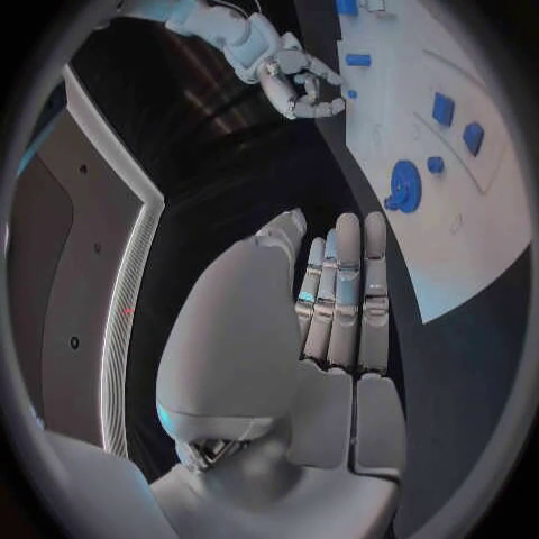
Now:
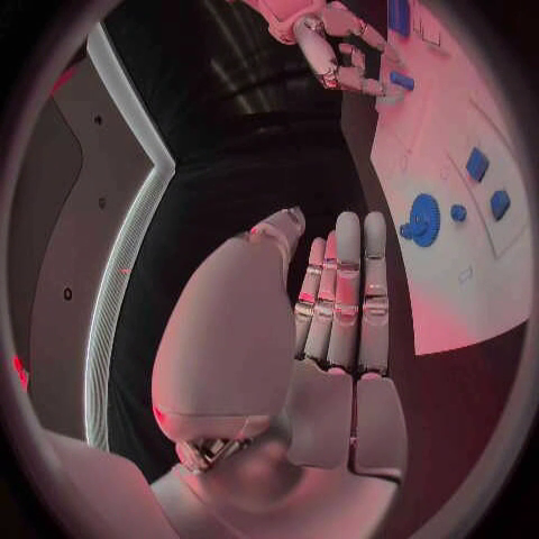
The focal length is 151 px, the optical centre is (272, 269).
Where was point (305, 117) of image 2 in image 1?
[282, 124]
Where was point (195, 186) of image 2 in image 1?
[186, 215]
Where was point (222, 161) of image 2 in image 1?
[209, 184]
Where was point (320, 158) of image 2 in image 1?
[301, 160]
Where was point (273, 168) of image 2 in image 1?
[258, 181]
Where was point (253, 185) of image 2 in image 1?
[240, 201]
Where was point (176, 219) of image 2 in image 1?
[172, 250]
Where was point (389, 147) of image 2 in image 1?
[360, 129]
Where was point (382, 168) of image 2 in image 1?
[358, 151]
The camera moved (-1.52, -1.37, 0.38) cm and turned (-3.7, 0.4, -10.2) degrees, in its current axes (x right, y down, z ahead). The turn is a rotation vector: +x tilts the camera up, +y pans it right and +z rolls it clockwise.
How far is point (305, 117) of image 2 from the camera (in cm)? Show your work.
In image 1: (282, 124)
Lens distortion: too large to triangulate
Depth by eye: about 81.8 cm
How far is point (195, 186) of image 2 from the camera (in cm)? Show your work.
In image 1: (186, 215)
Lens distortion: too large to triangulate
Depth by eye: about 109.6 cm
